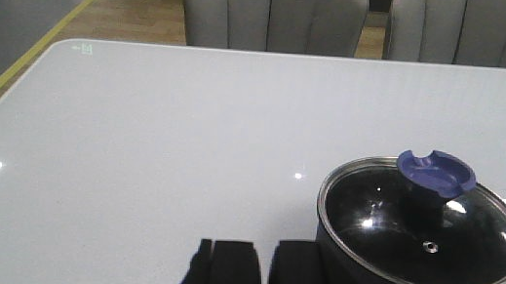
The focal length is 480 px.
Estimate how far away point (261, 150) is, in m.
0.63
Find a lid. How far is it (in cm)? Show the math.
Location: (416, 221)
Edges: (375, 273), (474, 174)
Apparent size = √((474 − 375)² + (273 − 174)²) = 140 px
Physical size ≈ 11.1 cm
Distance = focal length × physical size ÷ apparent size = 480 × 11.1 ÷ 140 = 38.1 cm
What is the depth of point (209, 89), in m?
0.76
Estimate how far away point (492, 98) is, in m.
0.83
